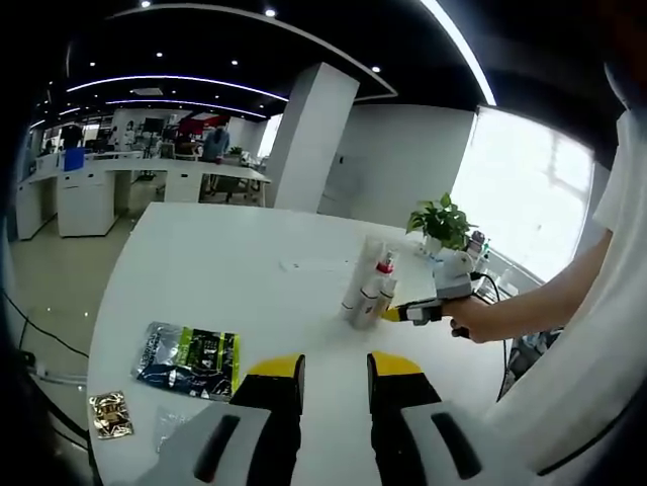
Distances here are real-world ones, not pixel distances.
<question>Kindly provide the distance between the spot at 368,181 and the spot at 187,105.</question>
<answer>Around 5.71m</answer>
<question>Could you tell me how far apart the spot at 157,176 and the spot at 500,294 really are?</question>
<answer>Around 5.63m</answer>
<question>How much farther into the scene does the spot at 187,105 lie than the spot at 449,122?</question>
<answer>Around 1.72m</answer>
